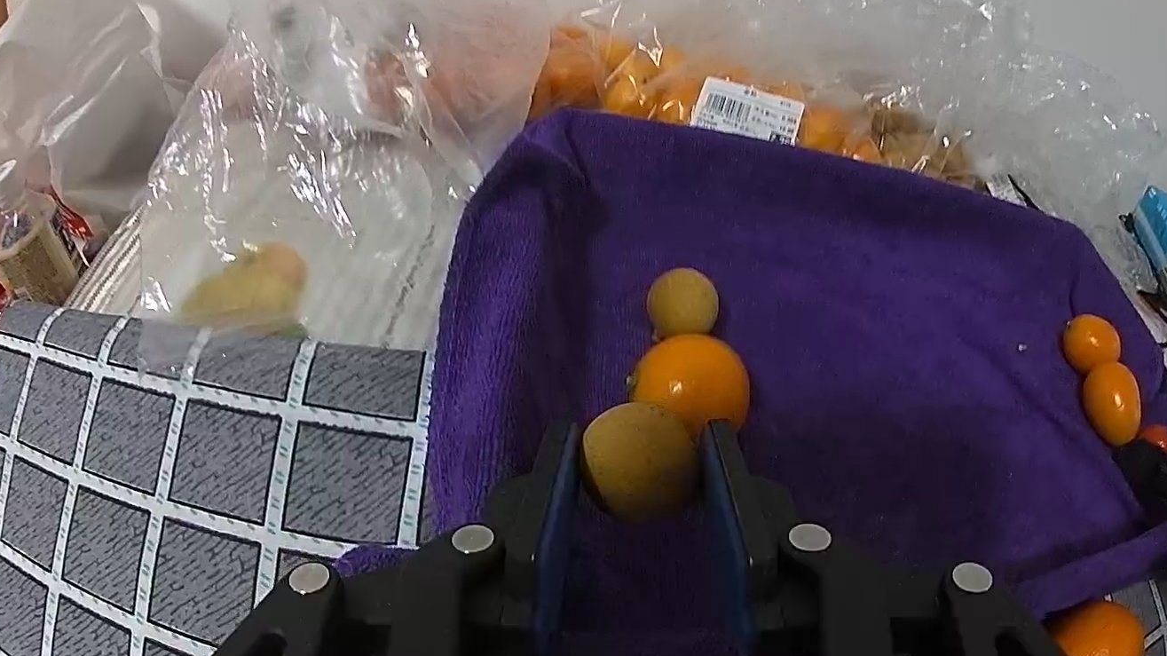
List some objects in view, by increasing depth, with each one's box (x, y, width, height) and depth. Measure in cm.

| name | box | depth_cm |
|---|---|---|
| orange fruit | [629, 334, 121, 105] | 14.5 |
| orange fruit | [1061, 314, 61, 61] | 20.4 |
| orange fruit | [796, 104, 54, 49] | 28.4 |
| orange fruit | [603, 51, 55, 67] | 28.6 |

